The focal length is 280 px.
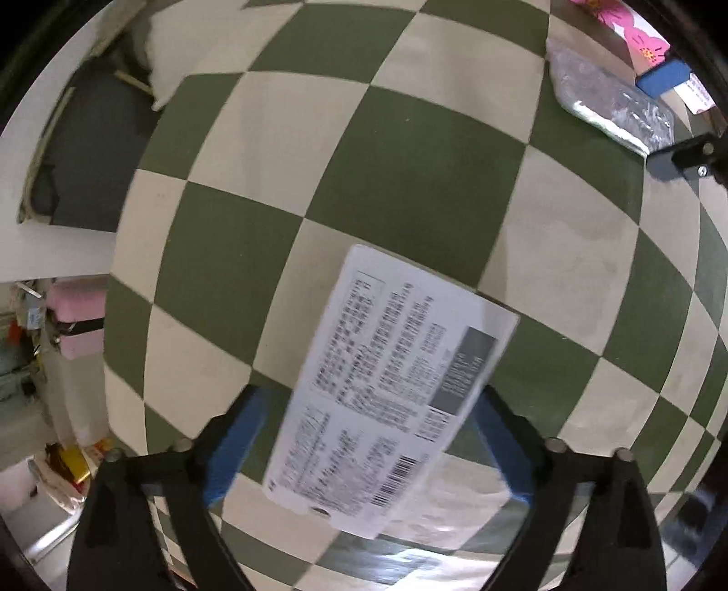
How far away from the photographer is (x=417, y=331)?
4.16 inches

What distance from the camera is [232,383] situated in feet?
0.424

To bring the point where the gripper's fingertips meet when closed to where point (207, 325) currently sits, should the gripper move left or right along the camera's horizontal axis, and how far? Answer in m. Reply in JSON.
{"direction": "left", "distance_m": 0.081}

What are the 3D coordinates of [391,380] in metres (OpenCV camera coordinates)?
(0.011, 0.029, 0.110)

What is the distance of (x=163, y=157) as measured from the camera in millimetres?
120

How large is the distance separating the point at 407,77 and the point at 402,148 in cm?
4.0

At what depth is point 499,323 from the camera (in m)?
0.100

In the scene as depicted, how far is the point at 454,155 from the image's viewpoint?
3.78 inches

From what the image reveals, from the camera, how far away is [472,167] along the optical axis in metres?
0.096

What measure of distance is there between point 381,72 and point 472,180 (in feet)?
0.225

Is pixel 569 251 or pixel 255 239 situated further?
pixel 255 239

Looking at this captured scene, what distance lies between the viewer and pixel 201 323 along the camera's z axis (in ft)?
0.419

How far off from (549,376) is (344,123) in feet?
0.471

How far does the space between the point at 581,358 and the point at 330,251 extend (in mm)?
123

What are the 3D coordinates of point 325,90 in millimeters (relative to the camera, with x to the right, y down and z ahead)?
(-19, -104, 100)

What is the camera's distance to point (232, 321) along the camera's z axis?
0.124 metres

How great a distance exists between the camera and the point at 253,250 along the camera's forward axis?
0.117 metres

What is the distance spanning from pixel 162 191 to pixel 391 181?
135mm

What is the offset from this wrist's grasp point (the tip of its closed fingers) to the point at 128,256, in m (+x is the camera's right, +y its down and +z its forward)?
(-0.158, -0.070, 0.003)

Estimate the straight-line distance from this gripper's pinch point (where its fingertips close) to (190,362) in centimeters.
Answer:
9.9

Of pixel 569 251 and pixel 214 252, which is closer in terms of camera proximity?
pixel 569 251

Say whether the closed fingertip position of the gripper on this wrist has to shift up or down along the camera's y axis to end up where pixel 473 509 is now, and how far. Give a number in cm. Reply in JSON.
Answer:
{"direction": "down", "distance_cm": 7.8}

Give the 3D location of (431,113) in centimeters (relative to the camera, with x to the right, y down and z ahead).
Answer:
(2.8, -8.4, 9.4)

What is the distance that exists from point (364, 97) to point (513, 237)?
3.51 inches
